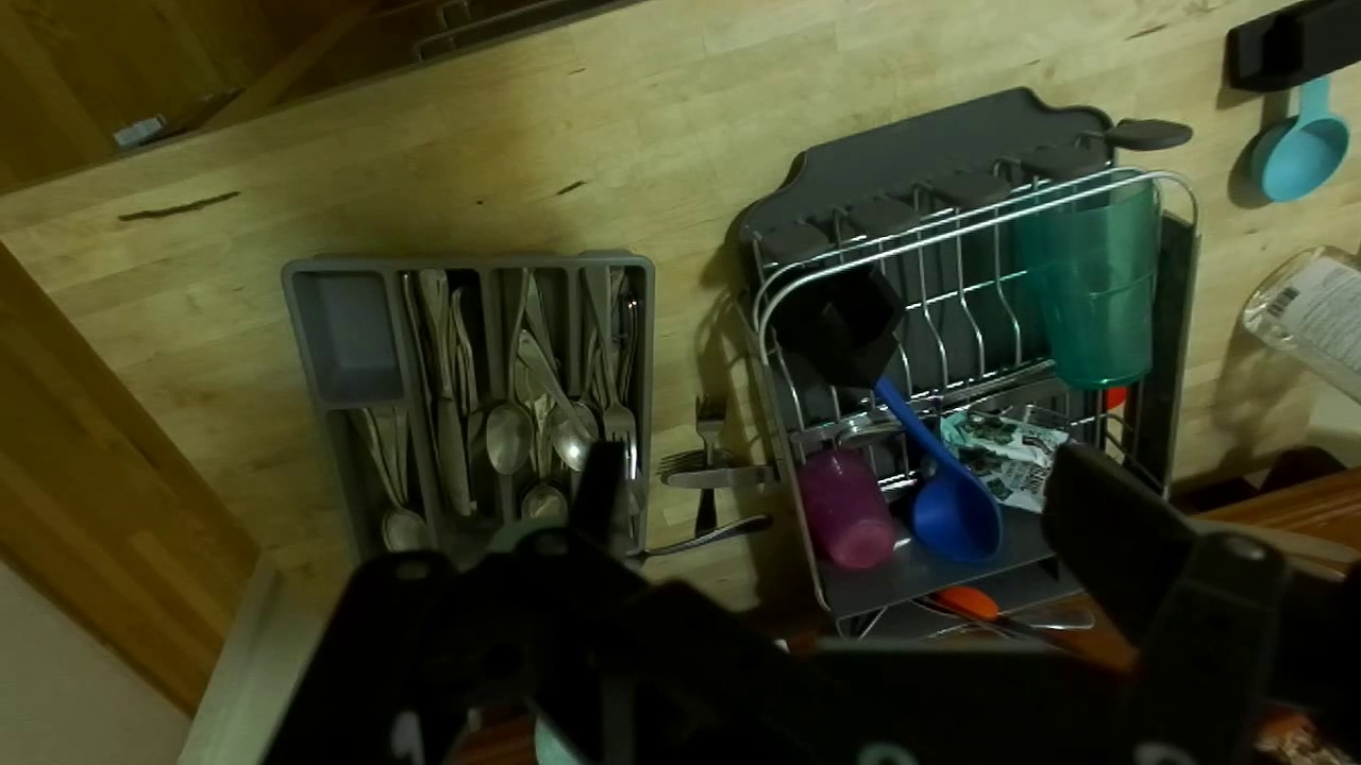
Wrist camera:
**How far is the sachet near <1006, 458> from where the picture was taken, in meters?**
0.644 m.

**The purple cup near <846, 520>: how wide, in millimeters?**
67 mm.

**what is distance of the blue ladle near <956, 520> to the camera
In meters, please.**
0.681 m.

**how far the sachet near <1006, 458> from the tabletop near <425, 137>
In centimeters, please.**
51.2 cm.

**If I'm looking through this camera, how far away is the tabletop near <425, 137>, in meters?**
0.540 m.

